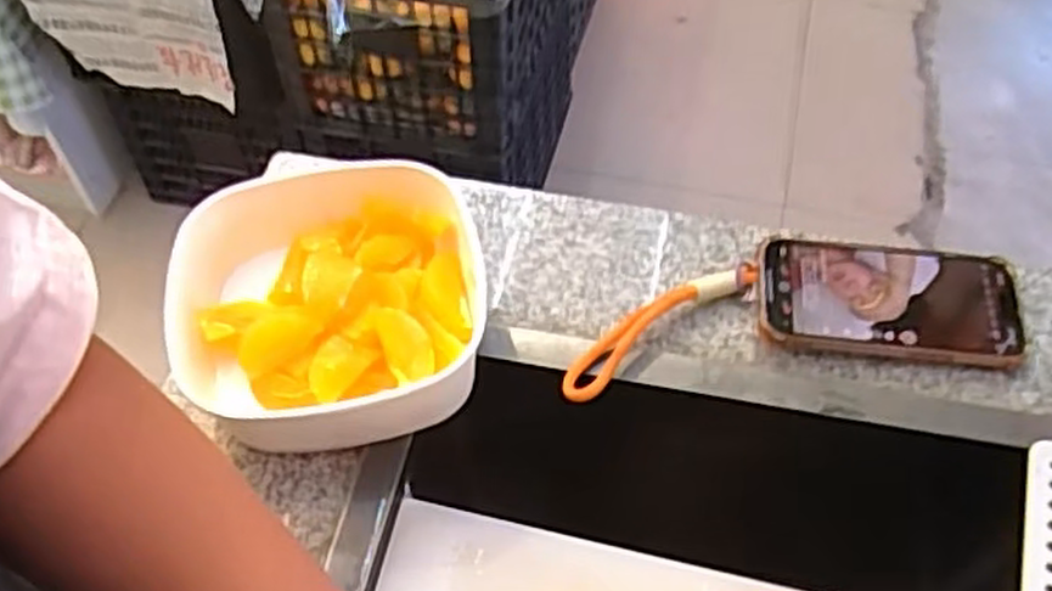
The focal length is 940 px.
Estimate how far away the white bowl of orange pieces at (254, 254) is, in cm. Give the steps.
Opposite edges: (162, 305), (488, 305)
Actual span ≈ 17.7 cm
Apparent span = 488 − 162 = 326 px
Depth = focal length × actual span ÷ apparent span = 940 × 17.7 ÷ 326 = 51.0 cm
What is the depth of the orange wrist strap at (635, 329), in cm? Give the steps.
Opposite edges: (561, 391), (752, 261)
Actual span ≈ 13.0 cm
Apparent span = √((752 − 561)² + (391 − 261)²) = 231 px
Depth = focal length × actual span ÷ apparent span = 940 × 13.0 ÷ 231 = 52.9 cm
